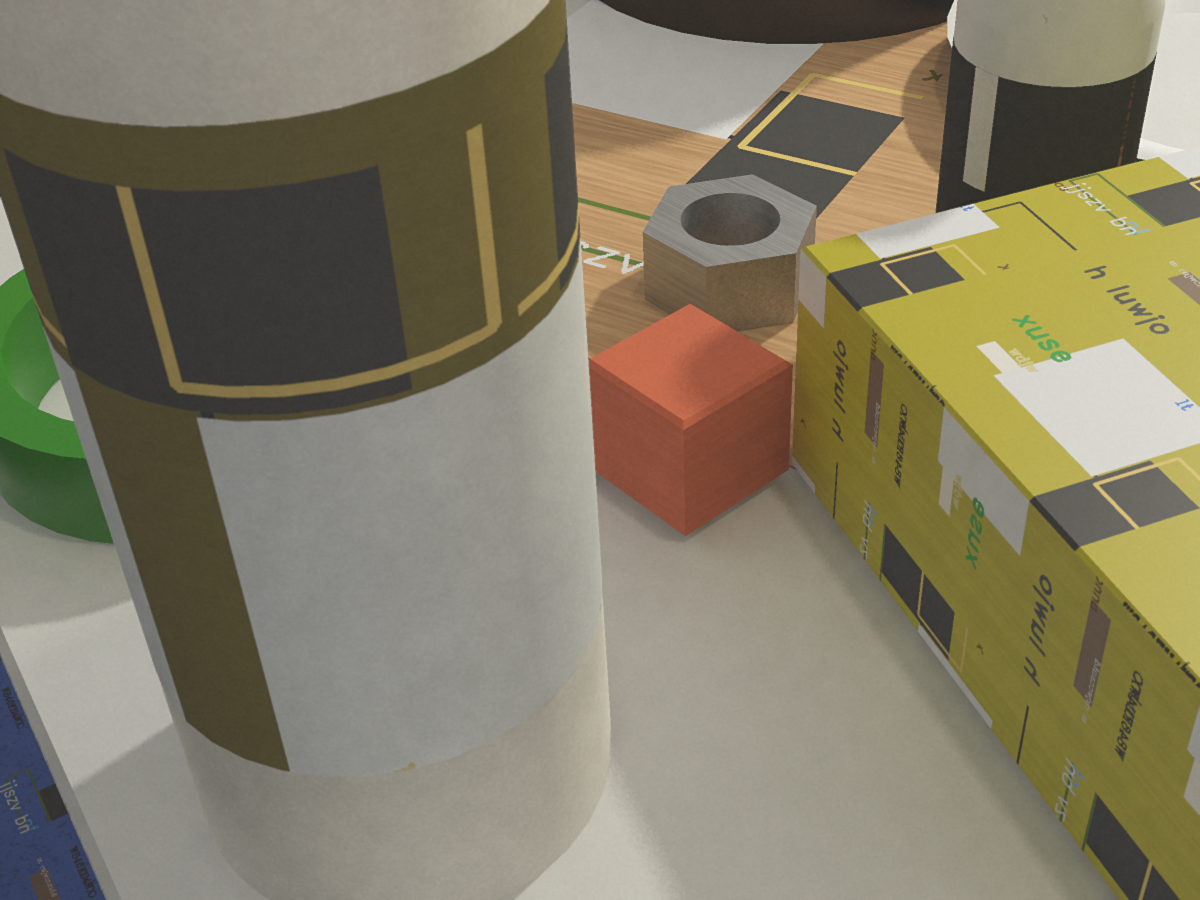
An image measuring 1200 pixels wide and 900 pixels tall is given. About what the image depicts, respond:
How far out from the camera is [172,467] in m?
0.21

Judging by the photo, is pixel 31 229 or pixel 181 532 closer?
pixel 31 229

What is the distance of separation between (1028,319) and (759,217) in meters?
0.12

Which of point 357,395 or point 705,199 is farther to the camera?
point 705,199

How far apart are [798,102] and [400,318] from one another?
0.31 m

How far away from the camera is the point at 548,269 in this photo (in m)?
0.21

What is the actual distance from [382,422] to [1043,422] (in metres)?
0.12

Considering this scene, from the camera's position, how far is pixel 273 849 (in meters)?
0.26

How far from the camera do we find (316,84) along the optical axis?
0.17 metres

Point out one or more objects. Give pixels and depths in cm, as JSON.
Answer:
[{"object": "cube", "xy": [690, 417], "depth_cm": 32.0}]

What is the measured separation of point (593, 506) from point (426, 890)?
70 millimetres

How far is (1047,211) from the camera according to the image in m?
0.32

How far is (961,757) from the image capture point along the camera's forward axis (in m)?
0.29

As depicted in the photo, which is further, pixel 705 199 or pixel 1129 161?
pixel 705 199

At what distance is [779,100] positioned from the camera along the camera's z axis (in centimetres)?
48.5

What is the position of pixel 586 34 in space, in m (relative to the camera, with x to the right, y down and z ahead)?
(-0.004, -0.136, 0.526)

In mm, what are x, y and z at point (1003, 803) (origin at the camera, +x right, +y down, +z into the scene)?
(71, 62, 283)

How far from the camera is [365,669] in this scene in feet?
0.75
